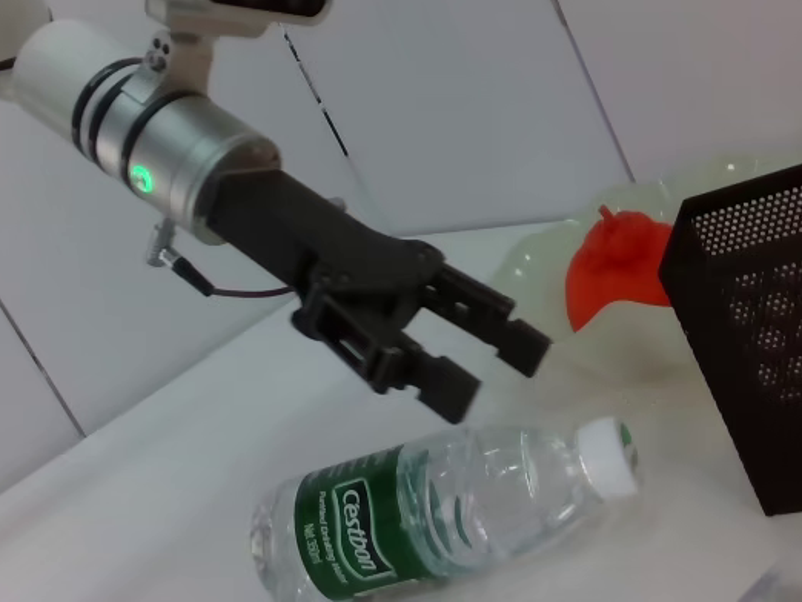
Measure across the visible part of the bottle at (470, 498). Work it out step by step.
True span ≈ 18.4 cm
Endpoints: (255, 563), (634, 449)
Apparent span = √((634 − 255)² + (563 − 449)²) = 396 px
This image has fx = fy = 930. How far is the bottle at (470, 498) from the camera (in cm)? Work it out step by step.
Depth = focal length × true span ÷ apparent span = 930 × 18.4 ÷ 396 = 43.2 cm
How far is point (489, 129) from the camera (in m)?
0.85
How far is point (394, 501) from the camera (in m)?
0.41
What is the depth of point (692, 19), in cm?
63.0
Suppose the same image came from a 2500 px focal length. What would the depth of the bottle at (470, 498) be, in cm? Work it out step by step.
Depth = focal length × true span ÷ apparent span = 2500 × 18.4 ÷ 396 = 116.2 cm
